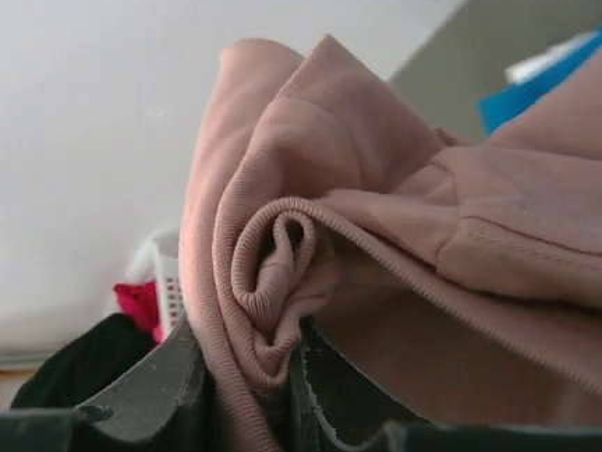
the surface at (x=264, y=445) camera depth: 8.8 cm
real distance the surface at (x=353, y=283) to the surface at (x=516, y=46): 25.8 cm
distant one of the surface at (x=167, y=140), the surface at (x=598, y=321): The surface at (x=167, y=140)
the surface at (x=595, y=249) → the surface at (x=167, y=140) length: 38.0 cm
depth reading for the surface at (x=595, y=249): 12.7 cm
